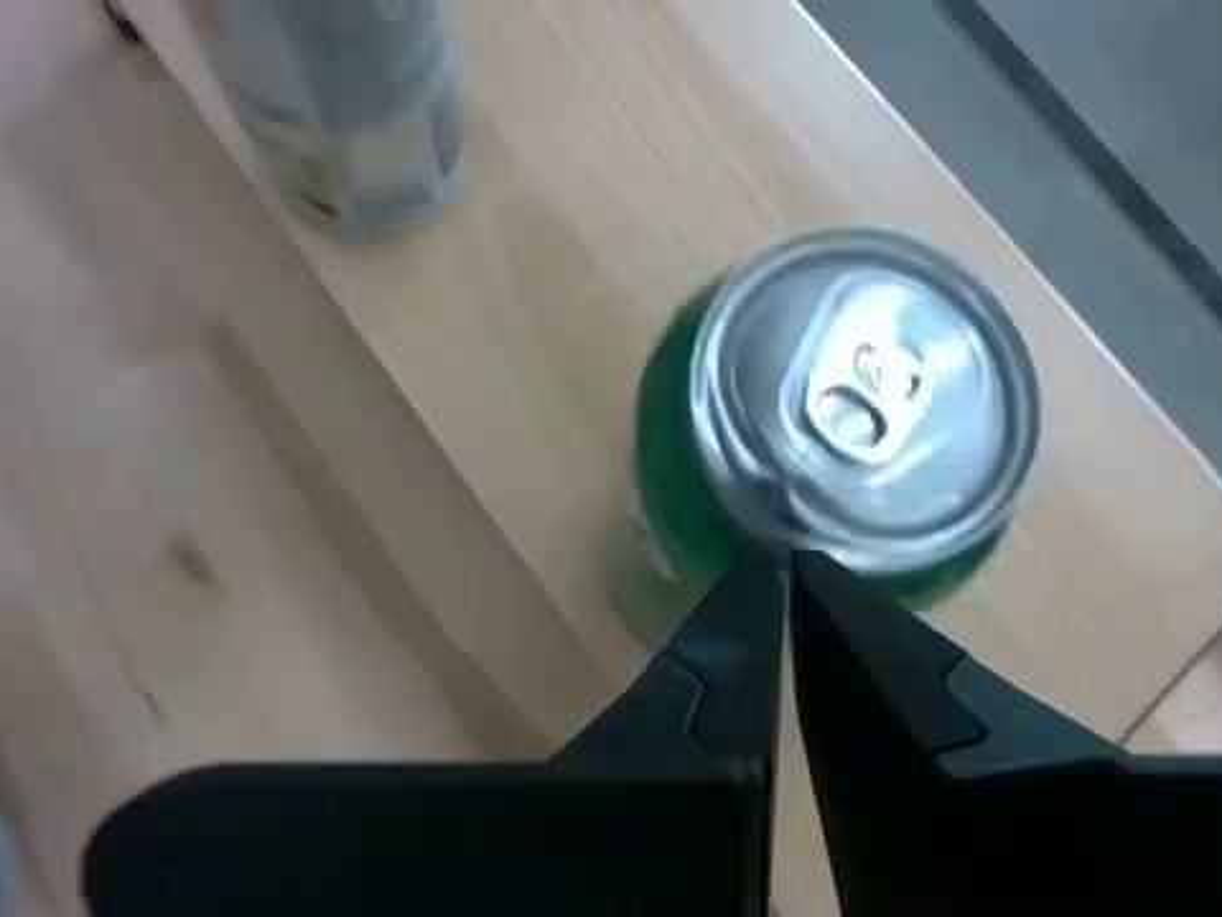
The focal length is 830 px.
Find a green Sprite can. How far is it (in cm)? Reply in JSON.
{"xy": [838, 390], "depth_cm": 12.0}
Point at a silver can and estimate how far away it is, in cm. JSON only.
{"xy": [334, 67], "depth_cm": 17.8}
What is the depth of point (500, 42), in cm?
27.3
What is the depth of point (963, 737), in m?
0.06
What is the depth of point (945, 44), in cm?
148.7
